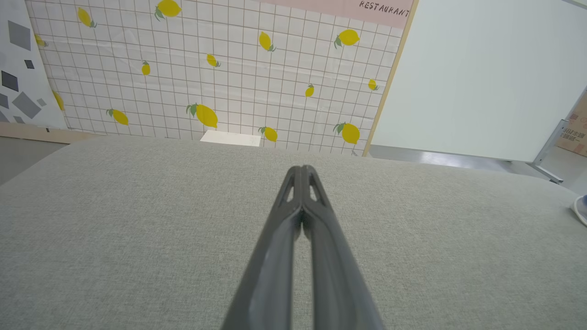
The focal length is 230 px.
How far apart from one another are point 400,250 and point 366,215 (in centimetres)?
5.5

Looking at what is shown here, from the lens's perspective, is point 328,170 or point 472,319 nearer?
point 472,319

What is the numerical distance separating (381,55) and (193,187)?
77.5 centimetres

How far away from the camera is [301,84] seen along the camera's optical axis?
822mm

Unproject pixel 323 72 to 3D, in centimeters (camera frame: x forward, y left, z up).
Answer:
(80.3, -10.8, 30.5)

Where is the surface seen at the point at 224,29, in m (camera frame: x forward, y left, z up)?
(0.719, 0.223, 0.414)

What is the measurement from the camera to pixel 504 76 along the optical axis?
0.996 meters

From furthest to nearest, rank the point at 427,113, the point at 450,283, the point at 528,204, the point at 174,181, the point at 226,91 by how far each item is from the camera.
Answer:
1. the point at 427,113
2. the point at 226,91
3. the point at 528,204
4. the point at 174,181
5. the point at 450,283

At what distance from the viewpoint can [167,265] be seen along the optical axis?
0.195 metres

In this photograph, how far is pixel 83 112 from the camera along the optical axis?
84.2 cm

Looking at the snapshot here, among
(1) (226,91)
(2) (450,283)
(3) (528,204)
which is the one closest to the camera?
(2) (450,283)

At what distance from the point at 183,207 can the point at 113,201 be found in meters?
0.081

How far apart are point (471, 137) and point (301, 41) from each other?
1.046 metres

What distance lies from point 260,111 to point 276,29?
0.290 meters

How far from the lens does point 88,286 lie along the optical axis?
0.559 feet

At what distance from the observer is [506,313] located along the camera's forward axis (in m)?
0.193

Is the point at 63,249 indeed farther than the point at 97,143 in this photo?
No

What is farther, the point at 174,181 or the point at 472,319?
the point at 174,181

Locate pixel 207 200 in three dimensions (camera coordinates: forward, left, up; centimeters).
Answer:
(26.6, 10.3, -5.4)

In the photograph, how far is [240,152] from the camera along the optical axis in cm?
38.5

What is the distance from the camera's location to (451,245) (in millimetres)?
255

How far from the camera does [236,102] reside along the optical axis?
33.31 inches

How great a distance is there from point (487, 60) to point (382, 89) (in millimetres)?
560
